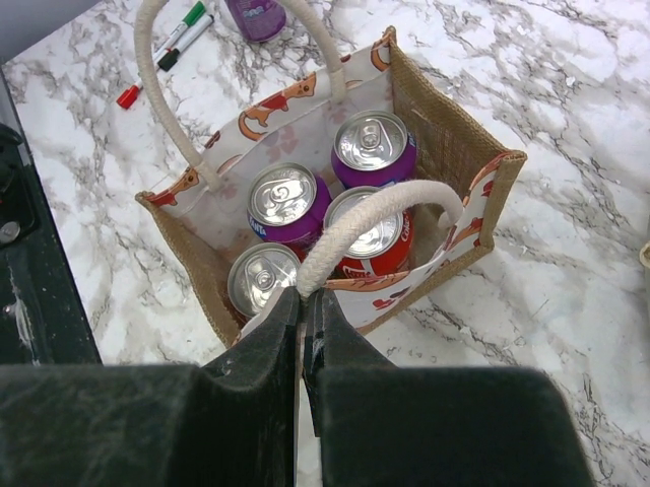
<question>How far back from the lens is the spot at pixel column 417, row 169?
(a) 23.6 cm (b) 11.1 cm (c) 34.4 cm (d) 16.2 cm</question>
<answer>c</answer>
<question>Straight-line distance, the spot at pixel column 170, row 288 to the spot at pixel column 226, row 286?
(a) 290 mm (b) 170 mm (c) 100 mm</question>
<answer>b</answer>
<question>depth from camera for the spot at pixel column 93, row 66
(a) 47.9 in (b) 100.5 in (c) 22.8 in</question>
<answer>c</answer>
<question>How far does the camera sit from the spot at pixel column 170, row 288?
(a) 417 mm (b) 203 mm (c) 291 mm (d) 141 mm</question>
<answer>a</answer>
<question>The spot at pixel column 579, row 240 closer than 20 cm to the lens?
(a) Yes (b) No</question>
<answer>b</answer>
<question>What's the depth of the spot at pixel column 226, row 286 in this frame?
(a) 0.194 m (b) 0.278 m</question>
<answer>b</answer>
